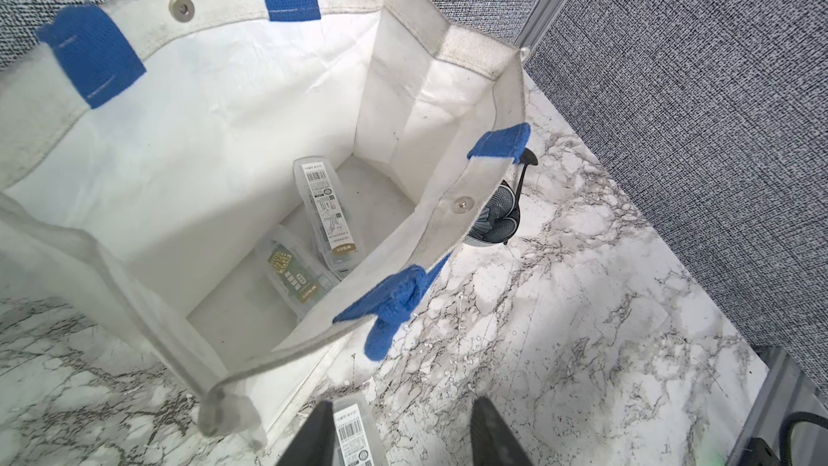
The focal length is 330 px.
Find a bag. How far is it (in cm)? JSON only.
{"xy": [117, 157], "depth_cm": 19.0}
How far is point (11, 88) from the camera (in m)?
0.134
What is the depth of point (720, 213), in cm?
58.4
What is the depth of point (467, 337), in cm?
39.0
